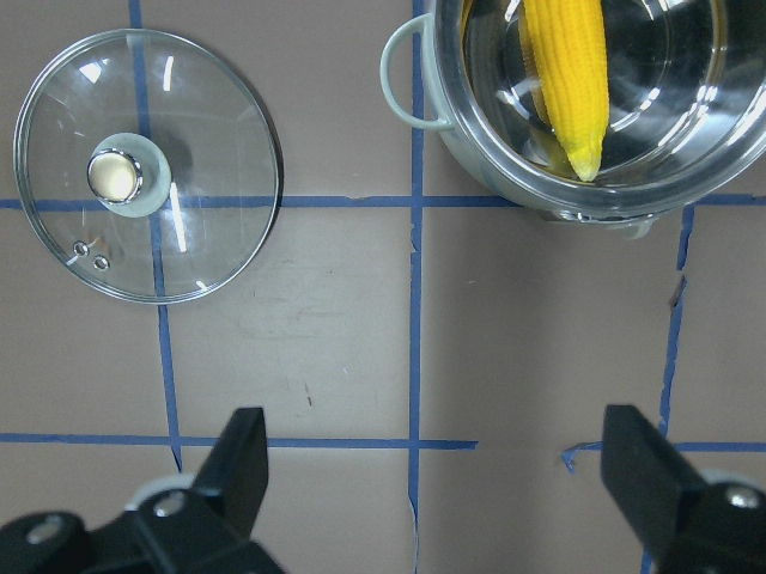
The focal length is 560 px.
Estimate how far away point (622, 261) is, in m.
0.501
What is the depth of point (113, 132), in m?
0.491
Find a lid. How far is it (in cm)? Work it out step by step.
Position in the image: (147, 158)
Edge pixels: (46, 66), (245, 265)
Size in pixels = sqrt((245 - 46)^2 + (265 - 66)^2) = 281 px
Real size: about 23.8 cm
Distance from the camera = focal length * real size / size in pixels = 560 * 23.8 / 281 = 47.4 cm
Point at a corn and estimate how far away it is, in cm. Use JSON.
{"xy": [563, 30], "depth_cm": 37.4}
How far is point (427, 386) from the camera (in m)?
0.532
